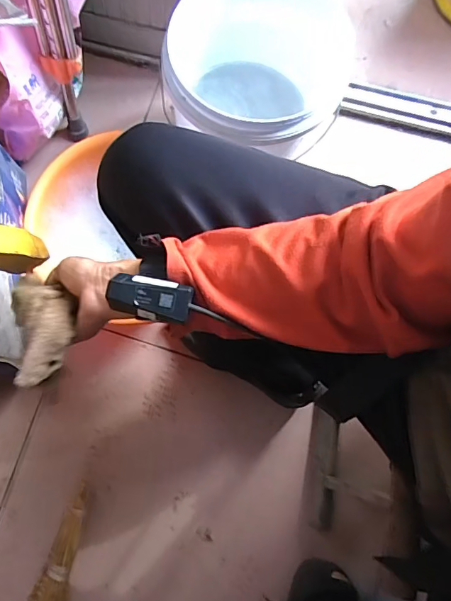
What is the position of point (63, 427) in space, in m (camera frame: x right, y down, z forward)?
(-0.278, 0.217, 0.735)

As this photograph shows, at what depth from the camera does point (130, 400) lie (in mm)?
753

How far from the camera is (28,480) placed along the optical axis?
2.347ft

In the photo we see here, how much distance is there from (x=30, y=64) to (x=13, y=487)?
0.693 metres

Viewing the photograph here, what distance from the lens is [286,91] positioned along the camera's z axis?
0.829 metres

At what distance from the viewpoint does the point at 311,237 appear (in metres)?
0.358

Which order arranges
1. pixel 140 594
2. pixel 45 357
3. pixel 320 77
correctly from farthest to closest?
1. pixel 320 77
2. pixel 140 594
3. pixel 45 357

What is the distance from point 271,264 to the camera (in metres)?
0.356

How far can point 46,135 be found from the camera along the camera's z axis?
75.1 centimetres

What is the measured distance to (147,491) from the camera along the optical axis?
0.728 meters

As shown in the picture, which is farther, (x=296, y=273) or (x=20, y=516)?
(x=20, y=516)

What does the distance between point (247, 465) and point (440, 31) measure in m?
0.955

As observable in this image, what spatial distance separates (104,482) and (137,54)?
810 millimetres

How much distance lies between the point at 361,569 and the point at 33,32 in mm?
948

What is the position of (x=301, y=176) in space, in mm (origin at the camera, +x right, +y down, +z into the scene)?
(71, -122, 457)

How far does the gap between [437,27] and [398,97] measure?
21.9cm

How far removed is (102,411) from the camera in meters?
0.746

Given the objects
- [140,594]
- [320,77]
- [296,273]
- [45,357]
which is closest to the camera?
[296,273]

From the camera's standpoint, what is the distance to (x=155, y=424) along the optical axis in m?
0.750

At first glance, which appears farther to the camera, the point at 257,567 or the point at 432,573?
the point at 257,567

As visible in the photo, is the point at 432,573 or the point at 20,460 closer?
the point at 432,573

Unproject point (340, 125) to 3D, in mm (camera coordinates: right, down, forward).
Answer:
(216, -340, 913)

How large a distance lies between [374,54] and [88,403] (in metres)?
0.872
